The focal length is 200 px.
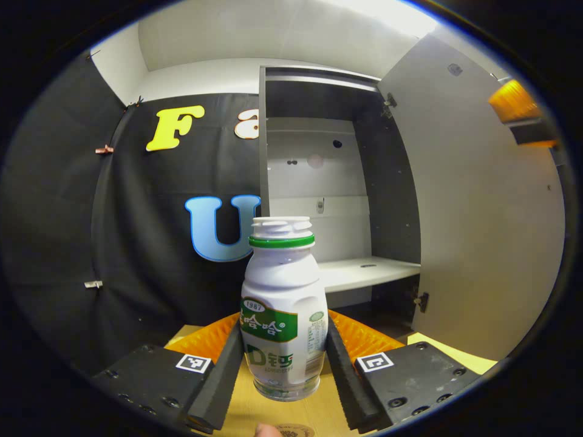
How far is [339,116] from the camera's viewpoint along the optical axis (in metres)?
0.654

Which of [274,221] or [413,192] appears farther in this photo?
[413,192]

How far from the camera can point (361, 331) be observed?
103mm

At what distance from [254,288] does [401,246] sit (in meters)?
0.504

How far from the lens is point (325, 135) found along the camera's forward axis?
67.0 cm

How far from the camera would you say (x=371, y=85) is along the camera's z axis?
0.454 meters

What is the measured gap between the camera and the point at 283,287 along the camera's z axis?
99mm

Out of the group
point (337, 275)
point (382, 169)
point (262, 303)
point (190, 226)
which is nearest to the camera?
point (262, 303)

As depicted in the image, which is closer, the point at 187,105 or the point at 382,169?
the point at 382,169

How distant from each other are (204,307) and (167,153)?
77.6 centimetres

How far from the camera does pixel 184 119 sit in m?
0.748

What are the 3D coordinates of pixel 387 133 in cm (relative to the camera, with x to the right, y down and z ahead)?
(29.0, -28.6, 47.9)

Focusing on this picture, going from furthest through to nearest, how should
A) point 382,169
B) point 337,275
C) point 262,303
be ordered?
point 382,169 → point 337,275 → point 262,303

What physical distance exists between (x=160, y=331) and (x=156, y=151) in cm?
94.5

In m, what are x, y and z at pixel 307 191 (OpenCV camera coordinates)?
(0.054, -0.101, 0.635)

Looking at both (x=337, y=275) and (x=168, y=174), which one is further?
(x=168, y=174)

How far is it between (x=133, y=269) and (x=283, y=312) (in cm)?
84.3

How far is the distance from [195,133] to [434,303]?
1117mm

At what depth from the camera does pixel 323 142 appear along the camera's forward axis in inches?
26.22

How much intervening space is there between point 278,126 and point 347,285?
631mm

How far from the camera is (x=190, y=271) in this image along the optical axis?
656 mm

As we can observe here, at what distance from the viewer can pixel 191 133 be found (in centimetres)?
74.9

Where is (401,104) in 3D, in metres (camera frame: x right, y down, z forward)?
(0.297, -0.345, 0.371)
